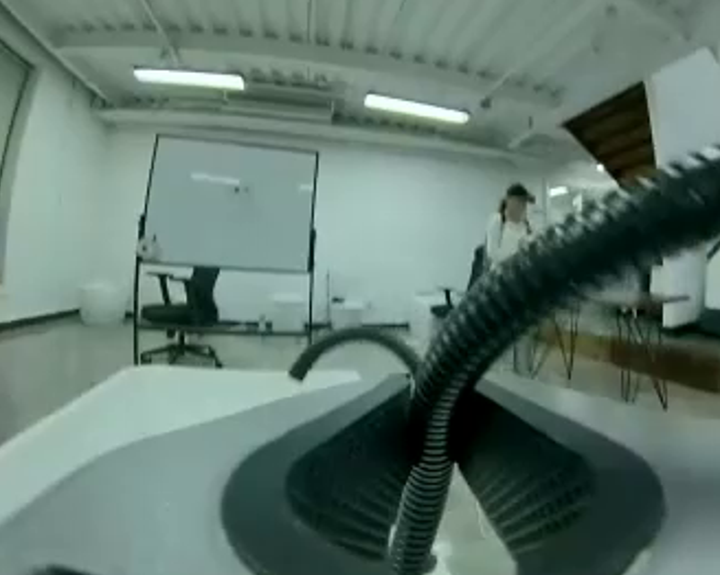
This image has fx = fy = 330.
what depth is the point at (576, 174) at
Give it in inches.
172.3 inches

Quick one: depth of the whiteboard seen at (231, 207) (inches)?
90.6 inches

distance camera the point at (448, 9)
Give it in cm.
195.3 centimeters

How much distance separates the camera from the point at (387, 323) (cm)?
455.6 centimeters

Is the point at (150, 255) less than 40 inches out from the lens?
no

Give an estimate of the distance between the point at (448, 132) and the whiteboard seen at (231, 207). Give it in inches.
131.7 inches

